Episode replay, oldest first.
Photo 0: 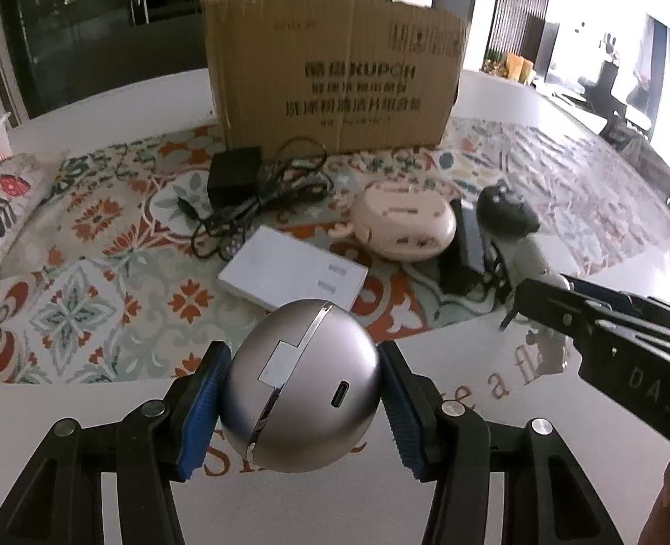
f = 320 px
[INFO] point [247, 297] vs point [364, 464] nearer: Point [364, 464].
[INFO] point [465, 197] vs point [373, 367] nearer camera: Point [373, 367].
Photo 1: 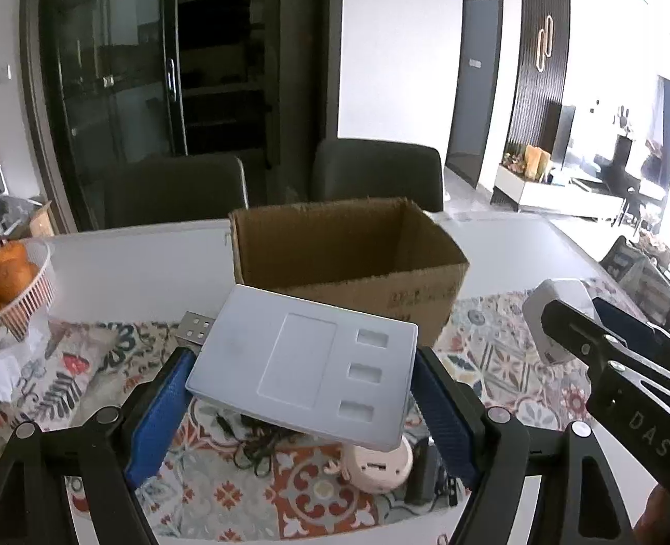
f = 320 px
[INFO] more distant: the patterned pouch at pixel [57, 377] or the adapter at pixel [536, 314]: The patterned pouch.
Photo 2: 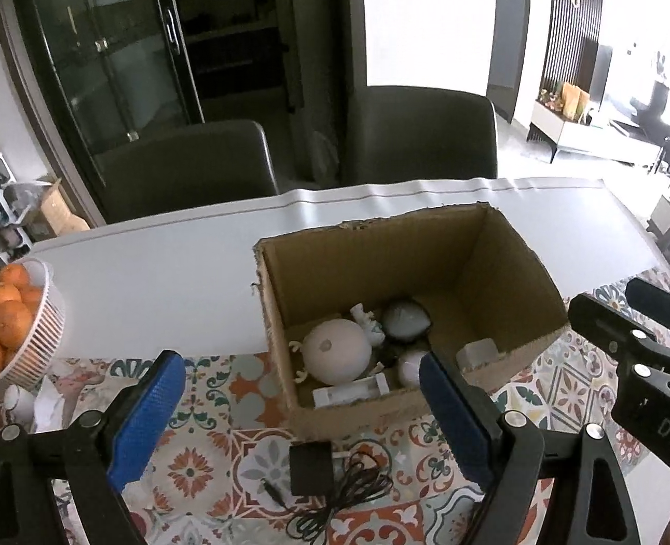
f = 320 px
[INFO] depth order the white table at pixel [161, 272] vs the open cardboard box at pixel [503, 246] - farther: The white table.
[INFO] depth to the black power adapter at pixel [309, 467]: 0.255 m.
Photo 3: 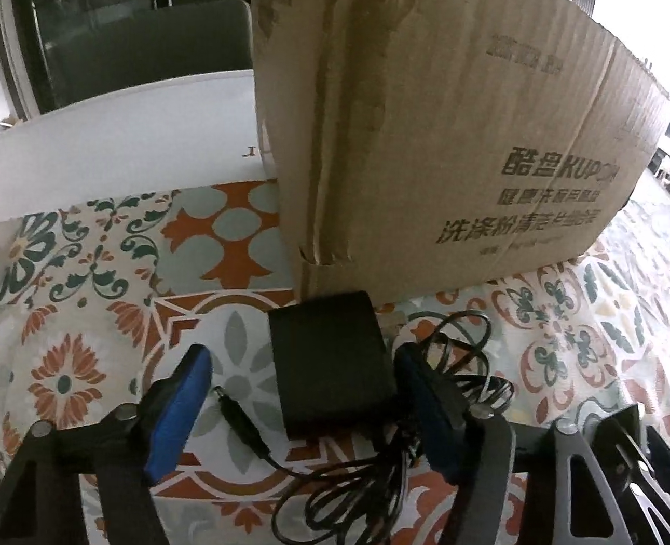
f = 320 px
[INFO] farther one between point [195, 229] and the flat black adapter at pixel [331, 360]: Point [195, 229].
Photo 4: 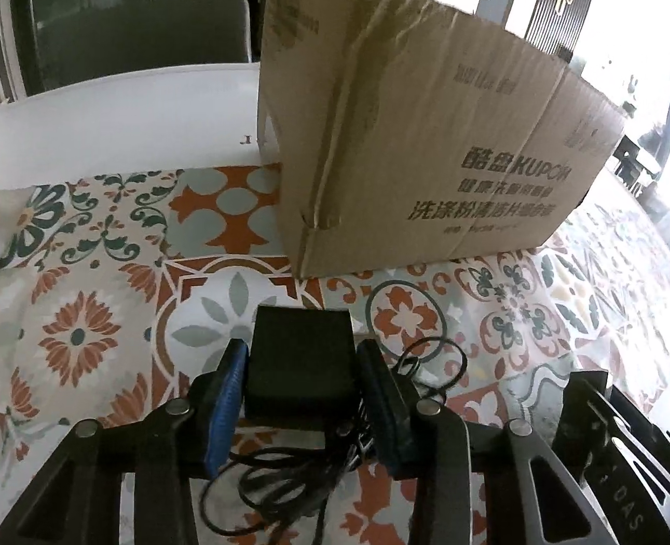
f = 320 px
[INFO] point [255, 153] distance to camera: 0.248 m.
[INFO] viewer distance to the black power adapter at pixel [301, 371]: 0.109 m.
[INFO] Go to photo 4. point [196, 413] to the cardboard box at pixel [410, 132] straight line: 0.116 m.
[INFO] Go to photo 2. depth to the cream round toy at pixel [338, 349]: 0.308 m.
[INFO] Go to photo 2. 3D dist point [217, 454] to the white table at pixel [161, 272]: 0.290 m.
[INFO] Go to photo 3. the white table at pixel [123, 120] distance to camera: 0.274 m.
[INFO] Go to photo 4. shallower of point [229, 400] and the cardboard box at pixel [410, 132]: Point [229, 400].
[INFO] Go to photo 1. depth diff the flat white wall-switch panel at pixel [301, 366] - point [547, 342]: -0.039 m.
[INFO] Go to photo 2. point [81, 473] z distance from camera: 0.043 m.
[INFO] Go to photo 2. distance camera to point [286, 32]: 1.125 m.
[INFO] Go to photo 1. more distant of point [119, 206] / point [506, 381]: Point [119, 206].
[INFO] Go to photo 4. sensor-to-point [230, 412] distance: 0.083 m.
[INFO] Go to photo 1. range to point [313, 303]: 0.119 m.
